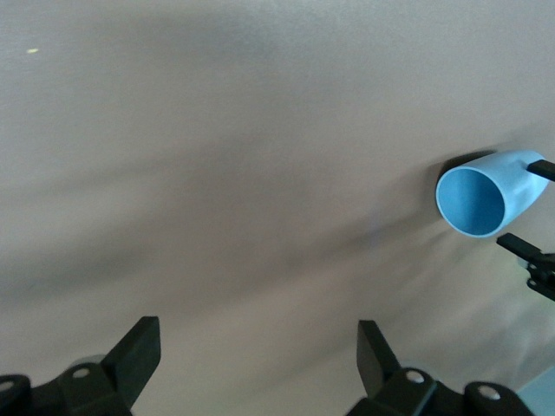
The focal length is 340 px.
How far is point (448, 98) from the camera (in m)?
0.332
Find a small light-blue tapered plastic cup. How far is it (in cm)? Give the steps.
Pixel: (484, 192)
Opposite edges: (482, 158), (506, 225)
Size in pixels = √((506 − 482)² + (225 − 158)²) = 71 px
Actual size ≈ 7.3 cm
Depth = focal length × actual size ÷ size in pixels = 340 × 7.3 ÷ 71 = 35.0 cm
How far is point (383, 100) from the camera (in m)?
0.299
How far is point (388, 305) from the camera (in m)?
0.428
